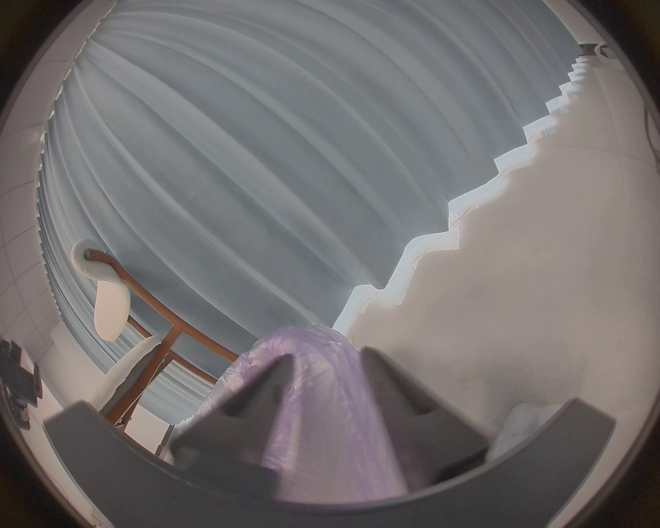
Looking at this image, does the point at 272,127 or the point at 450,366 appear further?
the point at 272,127

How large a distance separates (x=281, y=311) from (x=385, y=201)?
452 millimetres

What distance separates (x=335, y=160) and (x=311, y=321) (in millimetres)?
460

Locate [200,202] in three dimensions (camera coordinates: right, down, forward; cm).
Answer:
(-33.4, -16.2, 38.7)

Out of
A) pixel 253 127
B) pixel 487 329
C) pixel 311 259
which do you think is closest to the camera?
pixel 487 329

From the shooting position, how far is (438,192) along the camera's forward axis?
0.404 m

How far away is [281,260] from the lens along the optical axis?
47.0 centimetres

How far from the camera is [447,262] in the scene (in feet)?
1.149

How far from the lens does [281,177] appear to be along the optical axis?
348mm

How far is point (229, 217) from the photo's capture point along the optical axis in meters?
0.419

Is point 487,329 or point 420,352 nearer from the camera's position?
point 487,329

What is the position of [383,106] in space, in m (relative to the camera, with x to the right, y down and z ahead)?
(0.117, -0.342, 0.296)

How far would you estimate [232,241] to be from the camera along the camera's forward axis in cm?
42.5

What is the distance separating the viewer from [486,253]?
0.278 m

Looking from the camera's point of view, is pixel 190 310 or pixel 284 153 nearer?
pixel 284 153

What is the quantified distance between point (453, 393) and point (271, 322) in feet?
1.673

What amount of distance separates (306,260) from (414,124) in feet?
1.433

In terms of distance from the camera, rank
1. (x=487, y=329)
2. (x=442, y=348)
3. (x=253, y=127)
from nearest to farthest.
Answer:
(x=487, y=329) < (x=442, y=348) < (x=253, y=127)

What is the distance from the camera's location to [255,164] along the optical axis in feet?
1.095

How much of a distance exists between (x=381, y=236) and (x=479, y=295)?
0.898 feet

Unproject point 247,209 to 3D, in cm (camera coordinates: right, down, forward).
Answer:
(-21.9, -14.6, 43.9)

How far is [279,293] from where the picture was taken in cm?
47.3

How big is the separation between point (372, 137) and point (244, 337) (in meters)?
0.670
